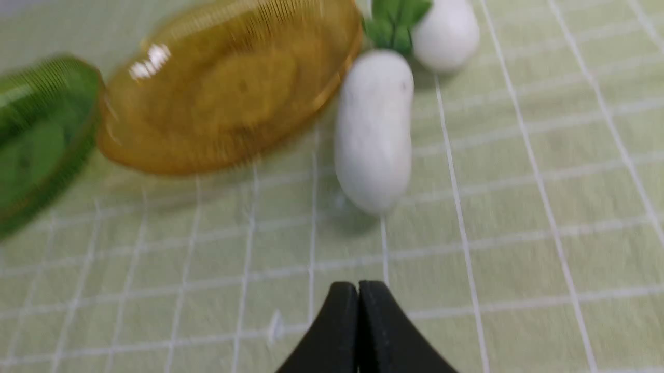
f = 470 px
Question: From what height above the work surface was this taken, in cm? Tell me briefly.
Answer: The lens's height over the work surface is 25.2 cm.

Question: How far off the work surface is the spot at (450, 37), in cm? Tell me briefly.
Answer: Relative to the work surface, the height of the spot at (450, 37) is 3.3 cm.

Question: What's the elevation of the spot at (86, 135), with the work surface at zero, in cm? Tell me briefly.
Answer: Relative to the work surface, the height of the spot at (86, 135) is 3.0 cm.

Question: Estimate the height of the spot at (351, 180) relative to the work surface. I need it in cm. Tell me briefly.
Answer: Measured up from the work surface, the spot at (351, 180) is at 3.5 cm.

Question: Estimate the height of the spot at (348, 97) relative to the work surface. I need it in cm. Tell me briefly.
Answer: Relative to the work surface, the height of the spot at (348, 97) is 4.9 cm.

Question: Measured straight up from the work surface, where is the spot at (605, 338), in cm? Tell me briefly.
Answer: Relative to the work surface, the height of the spot at (605, 338) is 0.0 cm.

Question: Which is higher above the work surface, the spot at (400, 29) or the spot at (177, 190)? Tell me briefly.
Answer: The one that's higher is the spot at (400, 29).

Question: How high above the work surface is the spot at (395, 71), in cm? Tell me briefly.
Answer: Measured up from the work surface, the spot at (395, 71) is at 5.0 cm.

